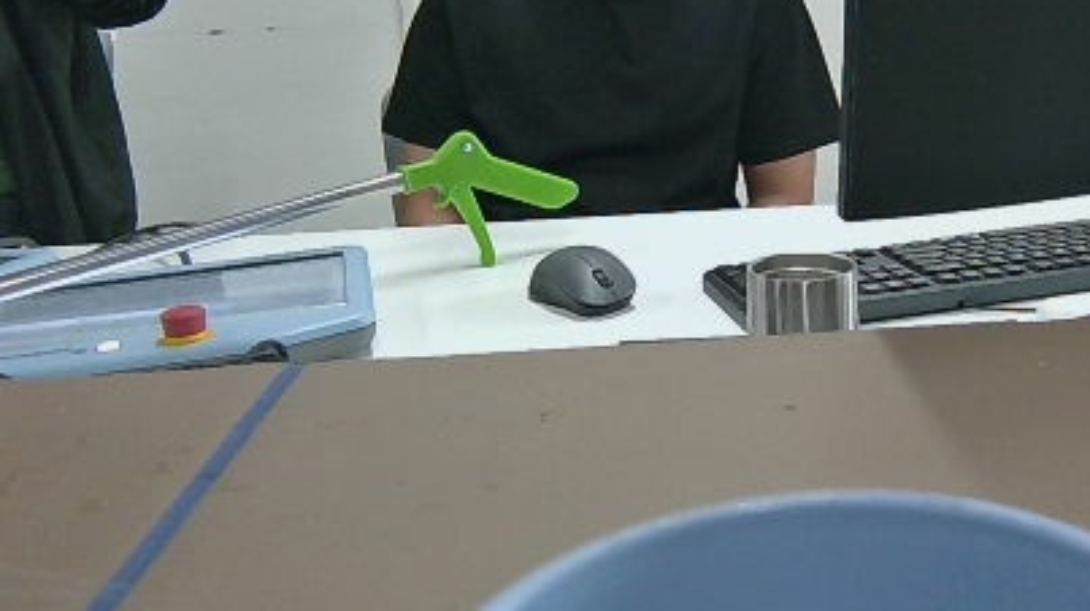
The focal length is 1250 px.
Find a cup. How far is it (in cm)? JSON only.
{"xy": [796, 290], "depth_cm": 63.0}
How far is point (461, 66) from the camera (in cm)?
139.7
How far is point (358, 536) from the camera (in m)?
0.421
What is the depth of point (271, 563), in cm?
40.4
